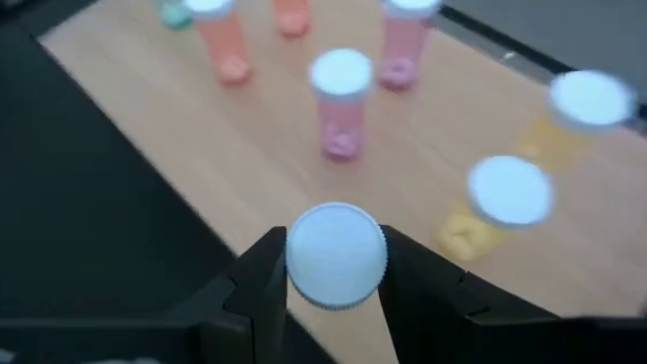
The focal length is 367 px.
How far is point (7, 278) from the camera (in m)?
0.357
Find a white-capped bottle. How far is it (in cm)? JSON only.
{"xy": [336, 255], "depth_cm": 9.3}
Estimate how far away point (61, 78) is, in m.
0.478
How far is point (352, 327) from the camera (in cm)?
16.7
